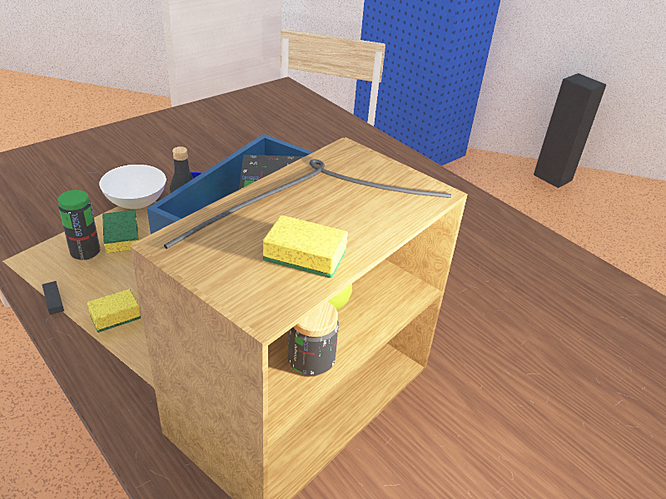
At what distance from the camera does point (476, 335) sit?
1285 mm

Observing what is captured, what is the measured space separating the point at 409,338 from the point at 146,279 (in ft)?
1.82

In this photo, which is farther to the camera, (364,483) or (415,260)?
(415,260)

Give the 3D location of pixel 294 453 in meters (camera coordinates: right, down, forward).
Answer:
(-0.064, 0.337, 1.031)

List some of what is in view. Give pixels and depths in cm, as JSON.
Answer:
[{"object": "bowl", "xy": [133, 185], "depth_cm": 160.7}, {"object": "jar", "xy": [314, 341], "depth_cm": 86.0}, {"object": "sponge", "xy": [114, 310], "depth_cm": 121.8}]

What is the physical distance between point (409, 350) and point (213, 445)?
43.9 centimetres

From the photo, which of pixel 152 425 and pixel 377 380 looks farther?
pixel 377 380

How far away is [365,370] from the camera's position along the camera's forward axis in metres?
1.18

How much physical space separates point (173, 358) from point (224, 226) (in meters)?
0.20

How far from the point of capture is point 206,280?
765mm

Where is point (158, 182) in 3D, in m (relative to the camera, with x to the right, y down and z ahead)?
(-0.445, -0.171, 1.594)

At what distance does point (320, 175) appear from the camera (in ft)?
3.19

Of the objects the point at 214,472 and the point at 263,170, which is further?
the point at 263,170

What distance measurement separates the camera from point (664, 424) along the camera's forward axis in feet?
3.73

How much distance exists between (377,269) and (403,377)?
0.22 m

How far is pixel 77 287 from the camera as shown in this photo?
1318 millimetres

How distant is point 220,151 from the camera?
1798mm

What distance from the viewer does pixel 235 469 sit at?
35.74 inches
